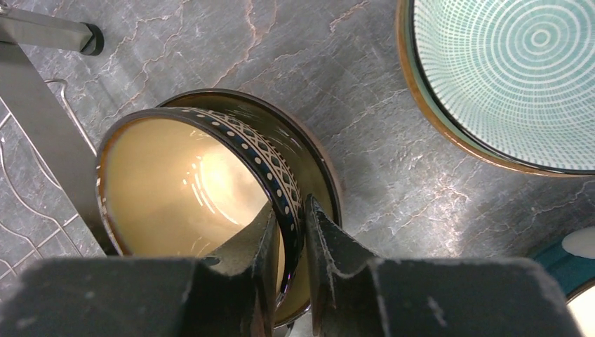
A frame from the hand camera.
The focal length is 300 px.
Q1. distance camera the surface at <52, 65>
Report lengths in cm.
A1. about 24.8 centimetres

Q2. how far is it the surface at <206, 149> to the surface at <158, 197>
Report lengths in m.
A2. about 0.038 metres

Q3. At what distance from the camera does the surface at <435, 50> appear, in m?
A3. about 0.119 metres

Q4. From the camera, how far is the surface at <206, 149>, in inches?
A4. about 6.4 inches

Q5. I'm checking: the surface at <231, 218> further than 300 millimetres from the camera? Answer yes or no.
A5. no

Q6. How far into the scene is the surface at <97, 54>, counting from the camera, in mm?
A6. about 233 millimetres

